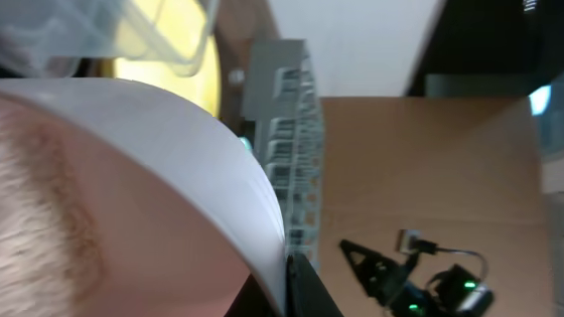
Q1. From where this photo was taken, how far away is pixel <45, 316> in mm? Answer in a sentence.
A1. The depth is 119 mm.

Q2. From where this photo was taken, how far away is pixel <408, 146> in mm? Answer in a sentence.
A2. It's 1126 mm away.

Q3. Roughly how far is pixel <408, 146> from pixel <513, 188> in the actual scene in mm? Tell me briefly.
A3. approx 351 mm

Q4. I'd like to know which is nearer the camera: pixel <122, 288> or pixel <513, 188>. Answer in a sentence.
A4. I'd say pixel <122, 288>.

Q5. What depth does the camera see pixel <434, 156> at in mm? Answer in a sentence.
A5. It's roughly 1108 mm from the lens.

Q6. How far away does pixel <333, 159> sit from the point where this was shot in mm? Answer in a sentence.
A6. That's 1153 mm.

